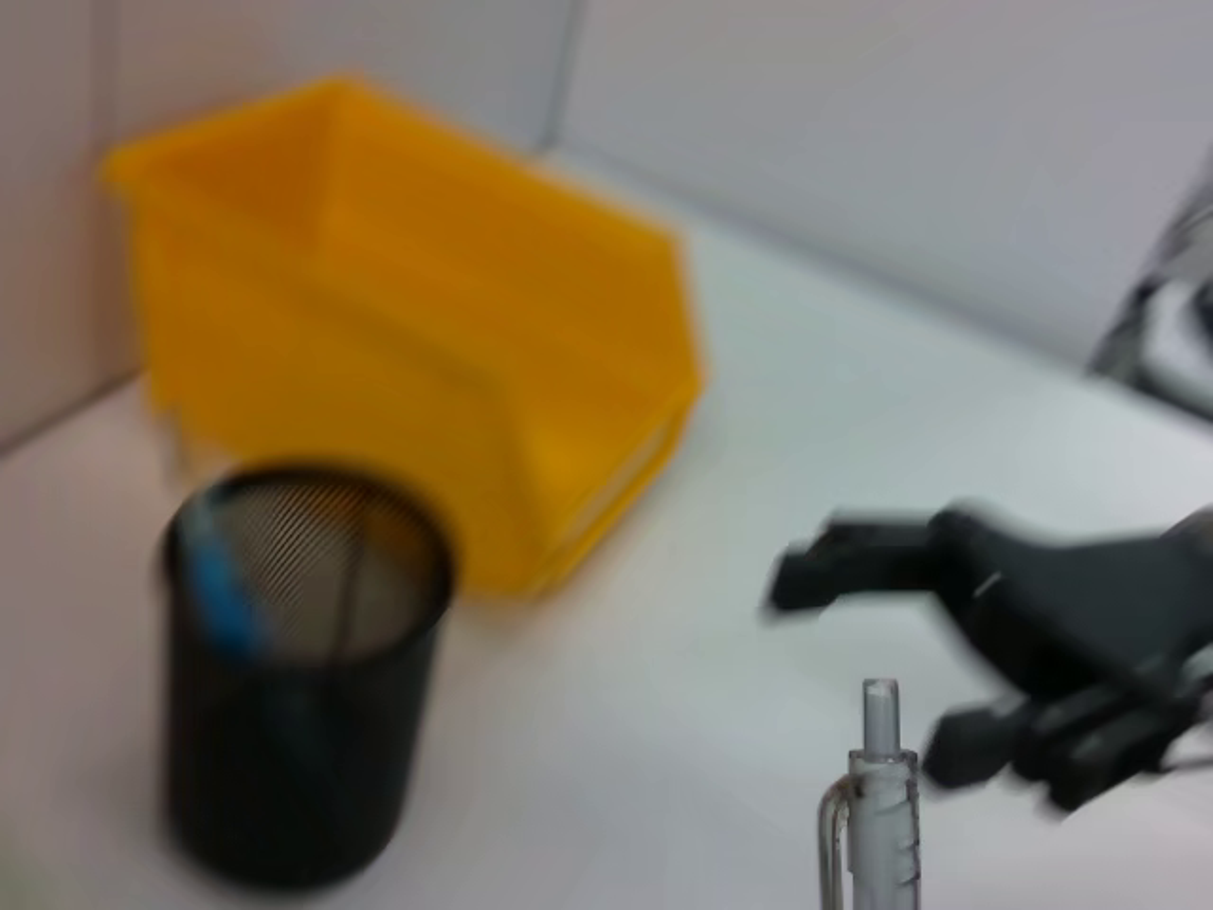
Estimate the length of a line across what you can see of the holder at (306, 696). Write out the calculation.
True size ≈ 7.1 cm
Edge pixels: (166, 682), (430, 676)
Size in the image = √((430 - 166)² + (682 - 676)²) = 264 px
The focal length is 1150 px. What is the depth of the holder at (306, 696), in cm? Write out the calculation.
Distance from the camera = focal length × true size / size in the image = 1150 × 7.1 / 264 = 30.9 cm
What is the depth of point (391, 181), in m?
0.53
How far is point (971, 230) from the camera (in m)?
0.73
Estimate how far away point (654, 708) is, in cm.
45.7
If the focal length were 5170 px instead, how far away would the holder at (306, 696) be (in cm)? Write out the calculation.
Distance from the camera = focal length × true size / size in the image = 5170 × 7.1 / 264 = 139.0 cm
